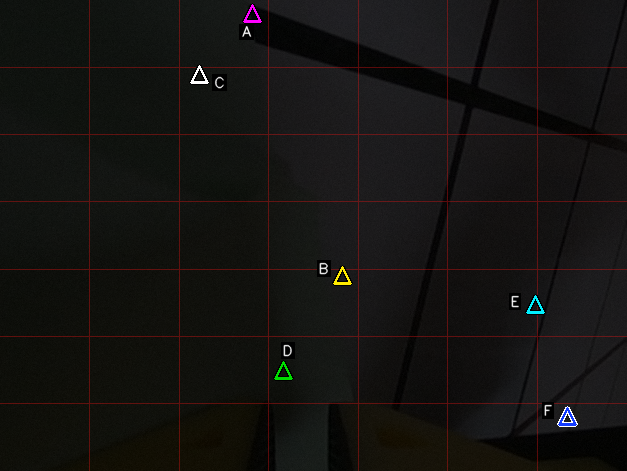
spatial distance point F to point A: 280mm
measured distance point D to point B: 18mm
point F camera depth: 313mm
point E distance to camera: 217mm
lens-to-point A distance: 79mm
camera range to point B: 114mm
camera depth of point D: 107mm
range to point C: 75mm
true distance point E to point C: 167mm
